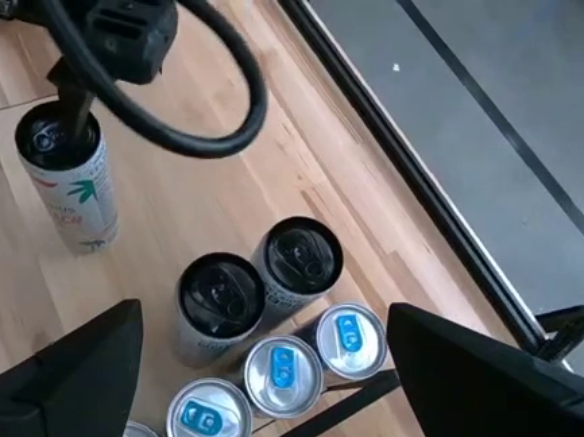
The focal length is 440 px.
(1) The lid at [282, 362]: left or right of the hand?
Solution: Right, no doubt.
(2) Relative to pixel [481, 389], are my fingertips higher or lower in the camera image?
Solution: In the camera image, the fingertips appear higher than pixel [481, 389].
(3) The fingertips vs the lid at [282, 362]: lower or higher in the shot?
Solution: The fingertips are higher in the shot.
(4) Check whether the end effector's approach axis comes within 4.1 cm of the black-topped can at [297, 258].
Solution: No.
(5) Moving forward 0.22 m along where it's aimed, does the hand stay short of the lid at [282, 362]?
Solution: No.
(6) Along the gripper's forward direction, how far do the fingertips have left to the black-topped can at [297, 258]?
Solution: Roughly 17.0 cm ahead of the tips.
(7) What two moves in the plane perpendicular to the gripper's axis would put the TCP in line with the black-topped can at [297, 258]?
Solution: Move the gripper 3.0 cm to the right and 5.5 cm down.
